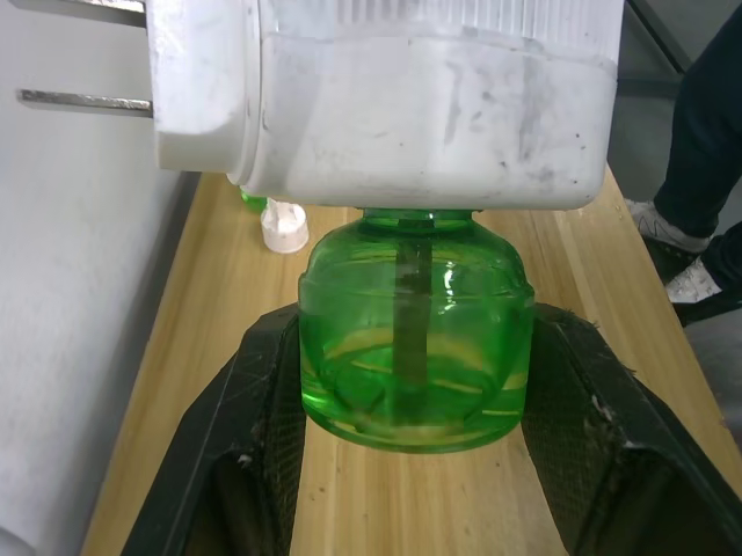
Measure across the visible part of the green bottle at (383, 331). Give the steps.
Real size ≈ 4.0 cm
Endpoints: (300, 331), (531, 331)
Apparent size = 531 - 300 = 231 px
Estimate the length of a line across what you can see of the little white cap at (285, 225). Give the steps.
Real size ≈ 2.7 cm
Endpoints: (261, 225), (306, 225)
Apparent size = 306 - 261 = 45 px
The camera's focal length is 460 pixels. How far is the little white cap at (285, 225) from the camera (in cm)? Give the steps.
Depth = focal length * real size / apparent size = 460 * 2.7 / 45 = 27.6 cm
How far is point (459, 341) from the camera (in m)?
0.072
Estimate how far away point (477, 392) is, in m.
0.074
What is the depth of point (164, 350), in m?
0.247
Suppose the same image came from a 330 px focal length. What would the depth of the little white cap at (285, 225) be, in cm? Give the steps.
Depth = focal length * real size / apparent size = 330 * 2.7 / 45 = 19.8 cm
